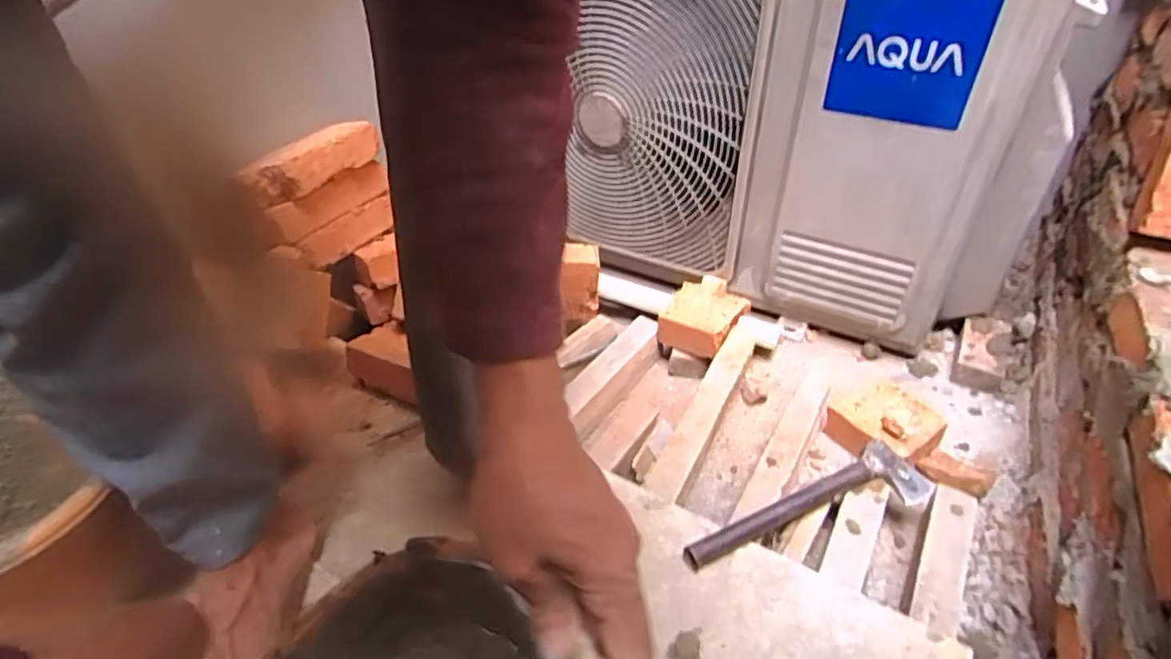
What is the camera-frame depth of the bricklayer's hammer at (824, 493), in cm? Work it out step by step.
Opposite edges: (683, 551), (937, 485)
Real span parallel to the image plane ≈ 27.0 cm
Apparent span = sqrt((937 - 683)^2 + (551 - 485)^2) = 262 px
Focal length ≈ 630 px
Distance = focal length * real span / apparent span = 630 * 27.0 / 262 = 64.9 cm
